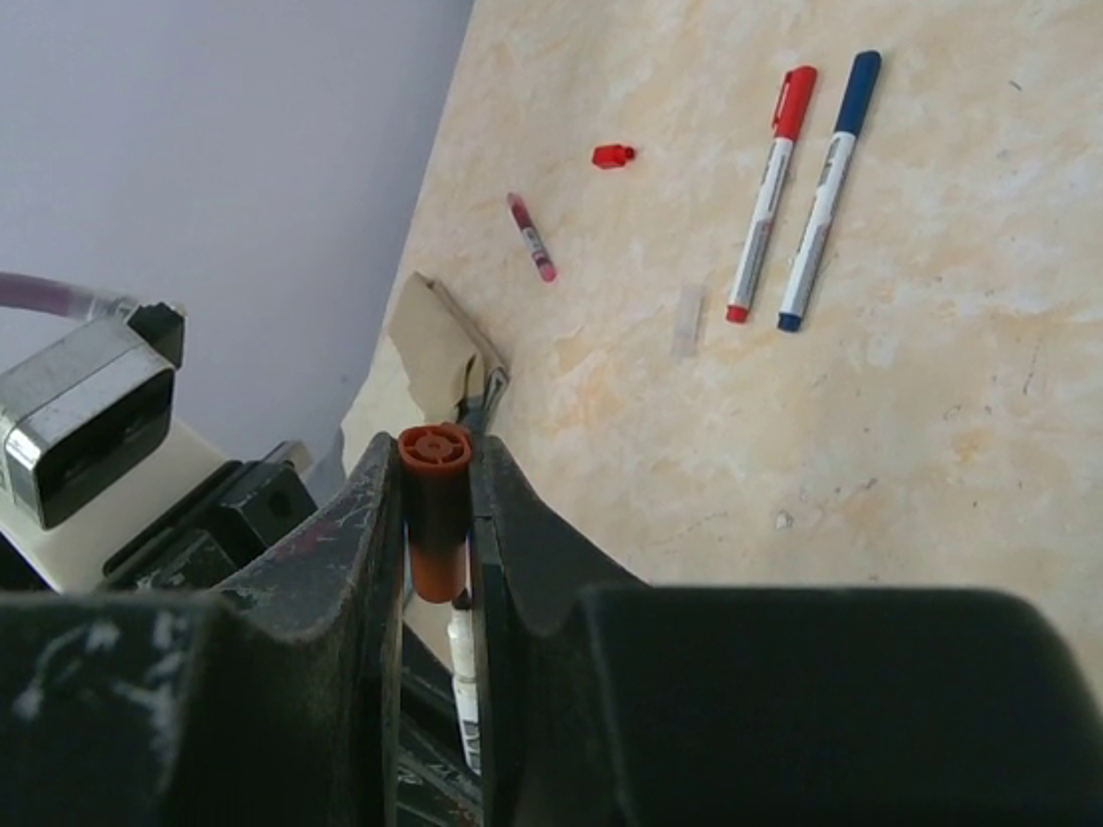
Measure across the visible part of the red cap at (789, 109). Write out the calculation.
Actual size ~ 3.8 cm
Edges: (782, 136), (803, 67)
Apparent size = sqrt((803 - 782)**2 + (136 - 67)**2) = 72 px
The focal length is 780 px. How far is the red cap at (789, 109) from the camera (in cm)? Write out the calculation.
Distance from the camera = focal length * actual size / apparent size = 780 * 3.8 / 72 = 41.2 cm
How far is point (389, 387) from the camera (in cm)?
67.9
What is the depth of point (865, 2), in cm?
39.7
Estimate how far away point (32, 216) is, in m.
0.699
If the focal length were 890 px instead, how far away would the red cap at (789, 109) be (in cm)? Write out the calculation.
Distance from the camera = focal length * actual size / apparent size = 890 * 3.8 / 72 = 47.0 cm
